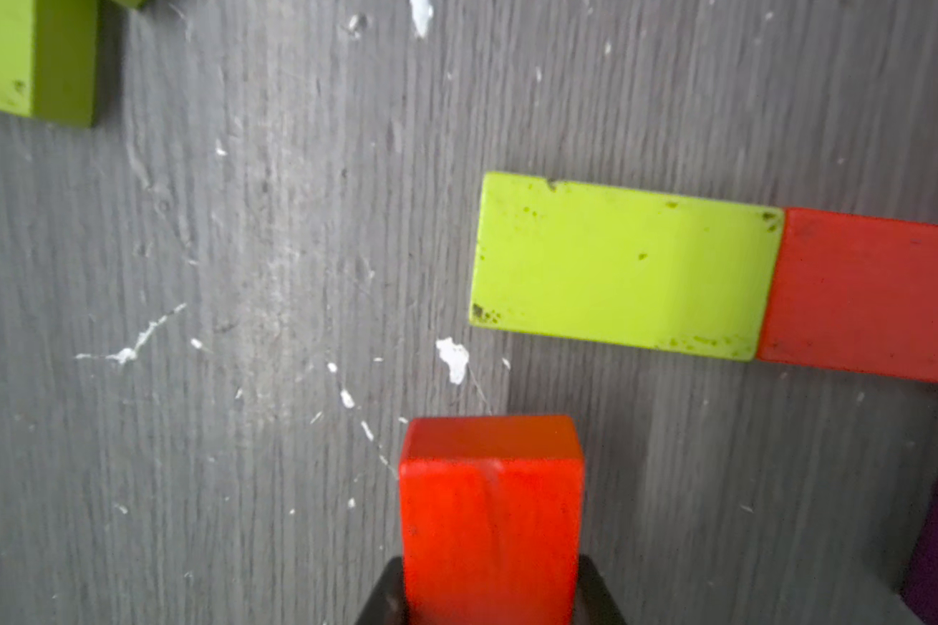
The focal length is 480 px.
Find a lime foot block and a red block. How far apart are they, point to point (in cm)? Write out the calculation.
Lime foot block: at (603, 263), depth ≈ 9.8 cm
Red block: at (929, 303), depth ≈ 9.6 cm
Difference in the image plane ≈ 6.5 cm
Depth difference = 9.8 - 9.6 = 0.2 cm
Total distance = sqrt(difference in the image plane^2 + depth difference^2) = sqrt(6.5^2 + 0.2^2) = 6.5 cm
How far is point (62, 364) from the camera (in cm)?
12.1
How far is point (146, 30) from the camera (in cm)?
10.7
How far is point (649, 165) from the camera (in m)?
0.109
